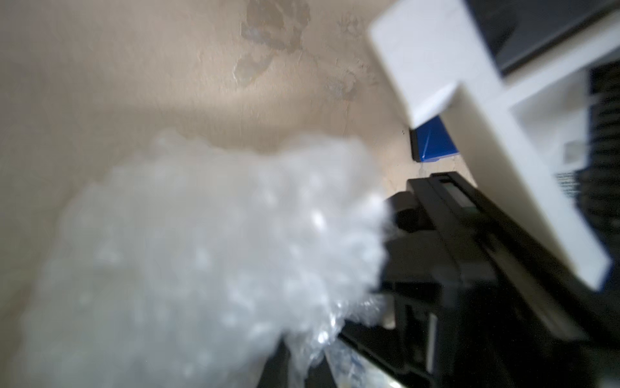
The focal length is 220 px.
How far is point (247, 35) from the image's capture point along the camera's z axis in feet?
0.376

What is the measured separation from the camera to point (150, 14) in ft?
0.289

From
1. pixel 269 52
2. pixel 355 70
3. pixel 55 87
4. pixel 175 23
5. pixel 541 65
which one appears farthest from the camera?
pixel 355 70

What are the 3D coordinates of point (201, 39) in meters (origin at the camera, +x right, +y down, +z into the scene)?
(-0.047, -0.065, 0.100)

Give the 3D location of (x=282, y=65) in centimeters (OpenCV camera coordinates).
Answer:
(-1.2, -6.9, 12.8)

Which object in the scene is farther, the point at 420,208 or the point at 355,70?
the point at 355,70

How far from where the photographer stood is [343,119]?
16.1cm

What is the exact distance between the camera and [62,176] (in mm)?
72

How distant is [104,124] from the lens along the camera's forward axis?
7.9 cm

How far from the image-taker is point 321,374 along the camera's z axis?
0.066 metres

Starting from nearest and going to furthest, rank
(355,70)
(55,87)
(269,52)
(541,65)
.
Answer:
(541,65) → (55,87) → (269,52) → (355,70)

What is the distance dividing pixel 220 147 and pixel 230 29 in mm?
56

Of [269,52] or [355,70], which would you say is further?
[355,70]

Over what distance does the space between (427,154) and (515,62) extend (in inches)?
7.19

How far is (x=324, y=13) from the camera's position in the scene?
149 millimetres

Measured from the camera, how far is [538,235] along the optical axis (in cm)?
6.3

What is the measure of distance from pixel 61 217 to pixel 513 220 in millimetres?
151

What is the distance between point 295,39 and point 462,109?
110 millimetres

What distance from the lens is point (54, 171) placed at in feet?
0.234

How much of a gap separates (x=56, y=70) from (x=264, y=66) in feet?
0.270

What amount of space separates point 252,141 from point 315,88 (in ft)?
0.197

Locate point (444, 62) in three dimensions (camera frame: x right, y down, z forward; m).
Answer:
(0.036, -0.030, 0.054)

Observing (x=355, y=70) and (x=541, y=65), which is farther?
(x=355, y=70)
